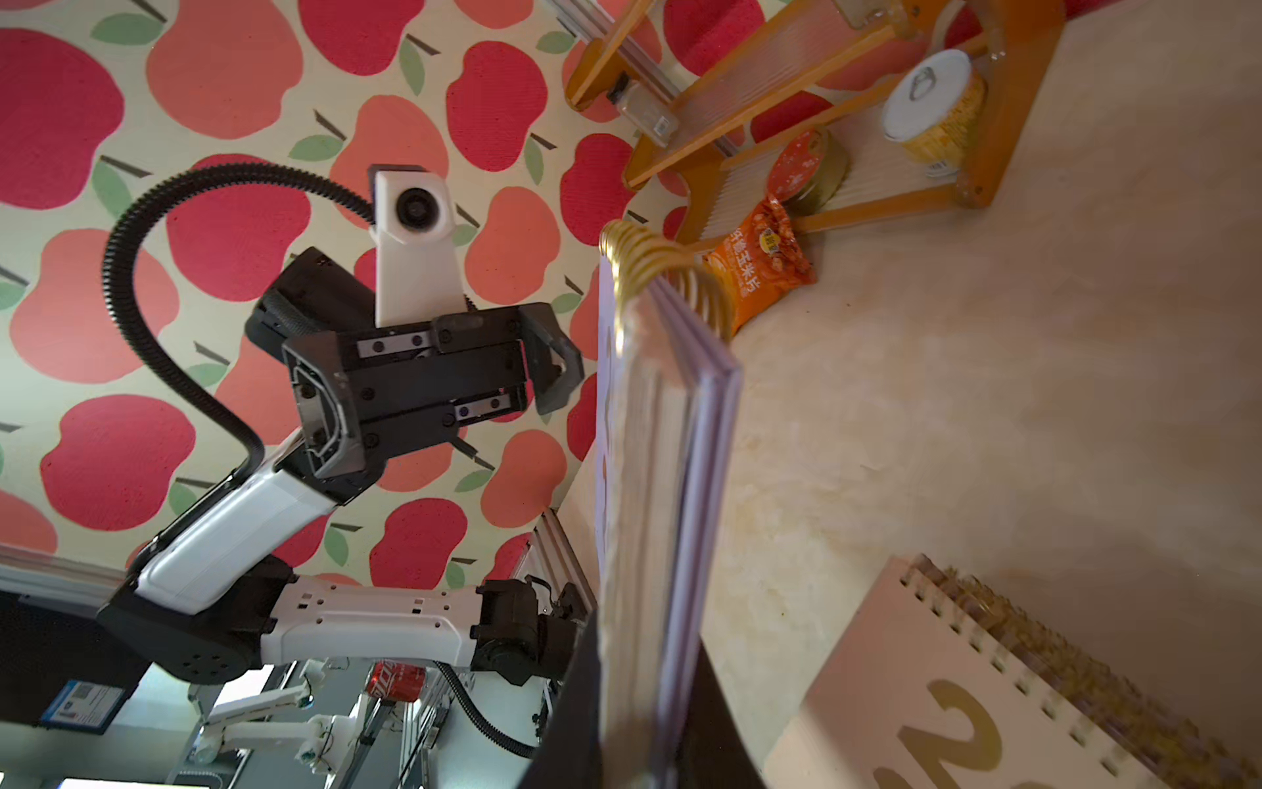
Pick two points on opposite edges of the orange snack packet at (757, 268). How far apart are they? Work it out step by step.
Physical span ≈ 10.1 cm
Edge pixels: (734, 231), (777, 300)
Span in pixels = sqrt((777 - 734)^2 + (300 - 231)^2) = 81 px
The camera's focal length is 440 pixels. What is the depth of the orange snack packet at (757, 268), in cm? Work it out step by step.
Depth = focal length * physical span / span in pixels = 440 * 10.1 / 81 = 54.9 cm
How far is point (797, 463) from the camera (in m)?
0.418
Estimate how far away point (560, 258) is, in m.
0.794
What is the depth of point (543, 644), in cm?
52.7
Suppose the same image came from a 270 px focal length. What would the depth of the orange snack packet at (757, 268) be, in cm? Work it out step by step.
Depth = focal length * physical span / span in pixels = 270 * 10.1 / 81 = 33.7 cm
